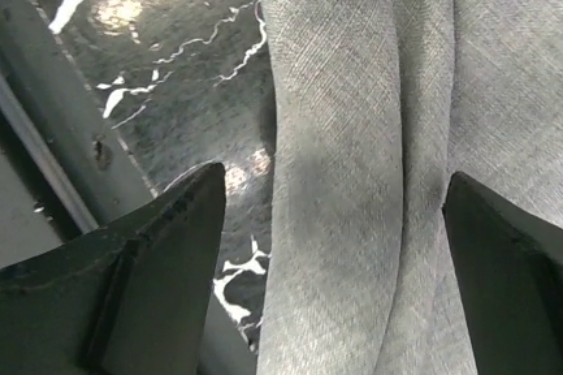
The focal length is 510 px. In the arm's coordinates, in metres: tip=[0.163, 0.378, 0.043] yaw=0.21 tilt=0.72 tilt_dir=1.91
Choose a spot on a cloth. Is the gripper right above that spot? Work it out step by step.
Cloth: pixel (545, 44)
Going straight down, the gripper lands at: (329, 182)
Offset right in the picture ≈ 0.066 m
Offset up in the picture ≈ 0.039 m
Picture right, in the arm's axes = (cos(yaw), sin(yaw)) = (cos(0.21), sin(0.21)) = (0.978, 0.208)
Picture up, in the arm's axes = (-sin(yaw), cos(yaw)) = (-0.208, 0.978)
Move = offset right × picture right + offset up × picture up = 0.066 × (0.978, 0.208) + 0.039 × (-0.208, 0.978) = (0.056, 0.052) m
Target = tip + move = (0.163, 0.378) + (0.056, 0.052) = (0.219, 0.430) m
Length of the move = √(0.056² + 0.052²) = 0.076 m
Lined up (within 0.02 m)? 0.076 ≥ 0.02, so no
